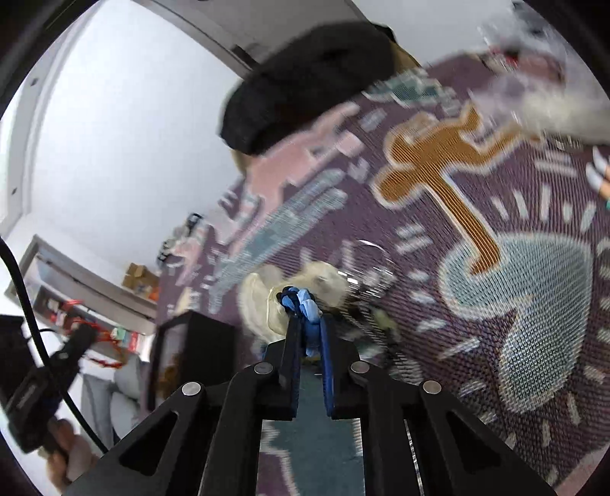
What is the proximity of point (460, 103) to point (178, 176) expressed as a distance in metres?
1.828

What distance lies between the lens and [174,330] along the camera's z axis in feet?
0.818

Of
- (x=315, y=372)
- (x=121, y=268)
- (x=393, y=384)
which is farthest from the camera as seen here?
(x=121, y=268)

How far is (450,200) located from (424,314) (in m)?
0.087

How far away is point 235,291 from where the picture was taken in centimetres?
27.5

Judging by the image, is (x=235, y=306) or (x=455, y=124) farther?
(x=235, y=306)

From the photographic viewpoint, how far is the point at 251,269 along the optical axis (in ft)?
0.894

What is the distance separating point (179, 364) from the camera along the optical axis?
0.557 ft

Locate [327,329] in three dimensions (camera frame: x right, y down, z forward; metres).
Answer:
(0.009, 0.031, 0.105)

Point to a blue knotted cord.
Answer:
(305,305)

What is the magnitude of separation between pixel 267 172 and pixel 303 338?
303 mm

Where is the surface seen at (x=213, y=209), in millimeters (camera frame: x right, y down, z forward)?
(-183, -103, 420)

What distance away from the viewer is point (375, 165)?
0.219 metres

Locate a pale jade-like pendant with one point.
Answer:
(263, 301)

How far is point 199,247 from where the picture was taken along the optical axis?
0.432 m

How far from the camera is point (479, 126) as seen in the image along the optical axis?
149 millimetres

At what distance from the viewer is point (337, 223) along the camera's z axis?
21.5 centimetres

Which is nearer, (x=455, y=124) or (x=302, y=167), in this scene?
(x=455, y=124)

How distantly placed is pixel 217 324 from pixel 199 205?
180.0 cm
